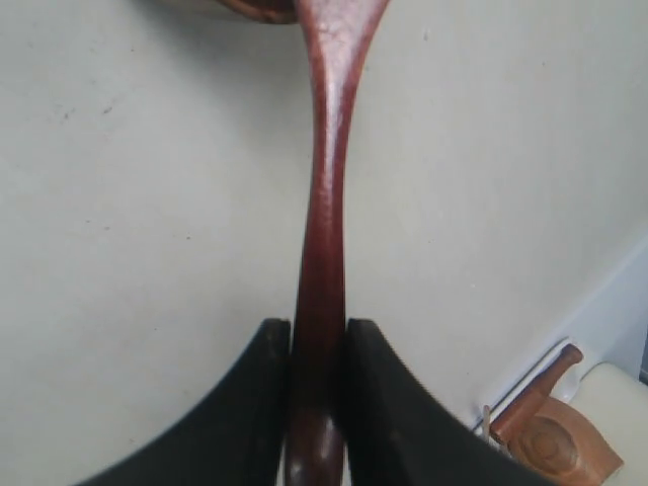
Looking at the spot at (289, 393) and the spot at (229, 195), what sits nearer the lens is the spot at (289, 393).
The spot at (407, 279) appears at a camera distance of 0.379 m.
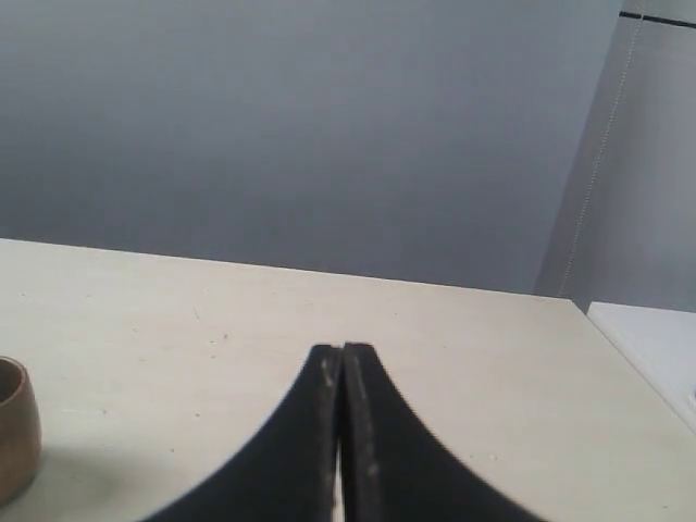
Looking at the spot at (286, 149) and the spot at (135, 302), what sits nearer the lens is the spot at (135, 302).
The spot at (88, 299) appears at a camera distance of 0.561 m.
